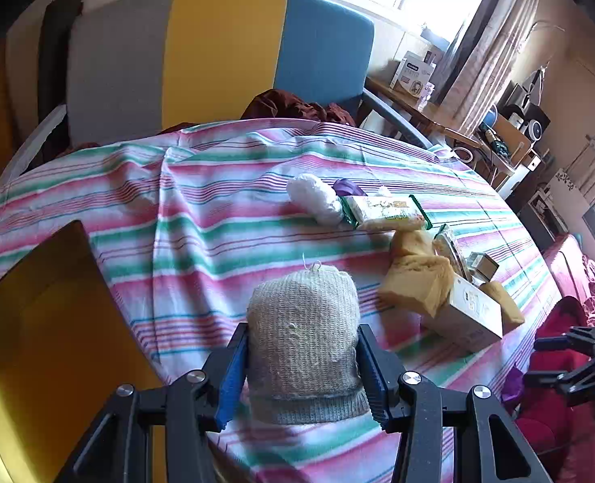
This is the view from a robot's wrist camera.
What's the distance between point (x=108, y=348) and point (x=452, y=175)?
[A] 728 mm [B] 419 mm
A

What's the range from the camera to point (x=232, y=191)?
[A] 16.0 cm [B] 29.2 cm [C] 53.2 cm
B

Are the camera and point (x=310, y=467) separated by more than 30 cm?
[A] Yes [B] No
B

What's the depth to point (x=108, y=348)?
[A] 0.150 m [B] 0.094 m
A

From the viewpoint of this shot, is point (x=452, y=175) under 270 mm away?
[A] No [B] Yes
A

